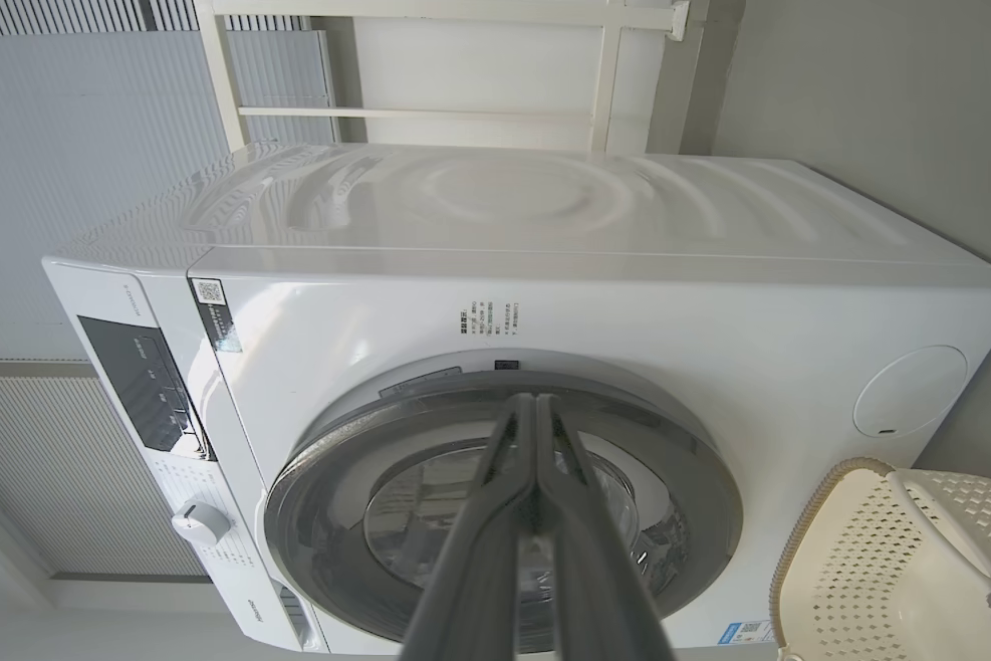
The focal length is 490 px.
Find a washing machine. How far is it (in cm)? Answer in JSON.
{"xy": [348, 290], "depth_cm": 36.0}
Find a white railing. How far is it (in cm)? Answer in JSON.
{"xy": [616, 16], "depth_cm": 92.0}
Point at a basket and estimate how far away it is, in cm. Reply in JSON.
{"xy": [943, 594], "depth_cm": 48.0}
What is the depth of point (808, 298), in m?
0.364
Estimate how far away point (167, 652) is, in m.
1.694
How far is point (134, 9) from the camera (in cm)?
89.5
